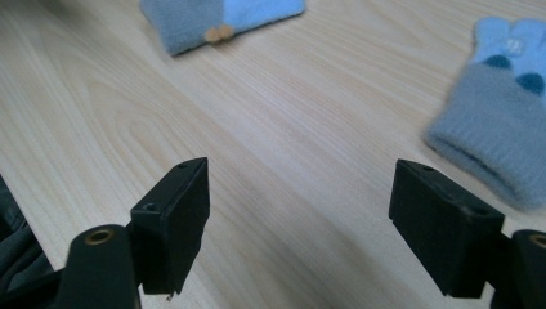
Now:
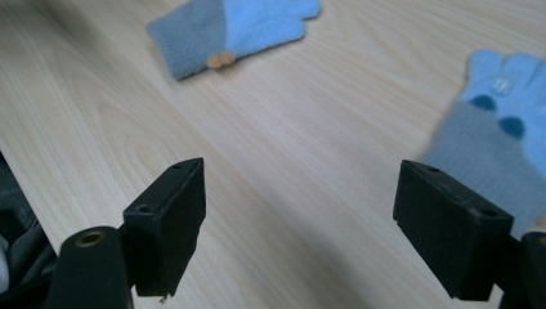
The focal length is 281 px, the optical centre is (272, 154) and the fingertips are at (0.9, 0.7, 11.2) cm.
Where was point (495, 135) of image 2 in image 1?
[514, 92]
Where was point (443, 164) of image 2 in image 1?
[462, 122]
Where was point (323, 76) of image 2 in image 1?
[326, 48]
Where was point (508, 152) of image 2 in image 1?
[529, 108]
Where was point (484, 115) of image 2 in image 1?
[500, 73]
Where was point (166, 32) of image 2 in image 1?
[161, 6]
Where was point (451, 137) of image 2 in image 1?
[467, 96]
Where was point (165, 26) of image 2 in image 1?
[159, 1]
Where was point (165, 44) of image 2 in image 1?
[160, 17]
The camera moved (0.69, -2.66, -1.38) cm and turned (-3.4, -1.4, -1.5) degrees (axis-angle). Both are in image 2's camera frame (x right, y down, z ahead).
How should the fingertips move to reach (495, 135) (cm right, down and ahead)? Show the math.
In image 1: (514, 92)
Lens distortion: small
Without the rotation = (514, 92) rotated by (3.4, 1.4, 1.5) degrees = (532, 79)
Disparity in y = 79 - 135 = -56 px
Pixels from centre = 79 - 154 = -75 px
Depth = (focal length · move down - pixels from centre · move ahead) / disparity = (281 · (-2.66) - (-75) · (-1.38)) / (-56) = (-747.46 - 103.5) / (-56) = -850.96 / (-56) = 15.2 cm
Right of the camera = (x - centre x) · depth / focal length = (495 - 272) · 15.2 / 281 = 12.1 cm
Down from the camera = (y - centre y) · depth / focal length = (135 - 154) · 15.2 / 281 = -1.0 cm
From the fingertips = (right, down, depth) - fingertips = (12.1, -1.0, 15.2) - (0.9, 0.7, 11.2) = (11.2, -1.7, 4.0) cm
If I closed now, would that point be between the fingertips? no
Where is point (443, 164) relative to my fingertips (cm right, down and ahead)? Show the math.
In image 1: (462, 122)
Lens distortion: small
Without the rotation = (462, 122) rotated by (3.4, 1.4, 1.5) degrees = (475, 109)
Disparity in y = 109 - 164 = -55 px
Pixels from centre = 109 - 154 = -45 px
Depth = (focal length · move down - pixels from centre · move ahead) / disparity = (281 · (-2.66) - (-45) · (-1.38)) / (-55) = (-747.46 - 62.1) / (-55) = -809.56 / (-55) = 14.7 cm
Right of the camera = (x - centre x) · depth / focal length = (443 - 272) · 14.7 / 281 = 8.9 cm
Down from the camera = (y - centre y) · depth / focal length = (164 - 154) · 14.7 / 281 = 0.5 cm
From the fingertips = (right, down, depth) - fingertips = (8.9, 0.5, 14.7) - (0.9, 0.7, 11.2) = (8.0, -0.2, 3.5) cm
If I closed now, would that point be between the fingertips? no
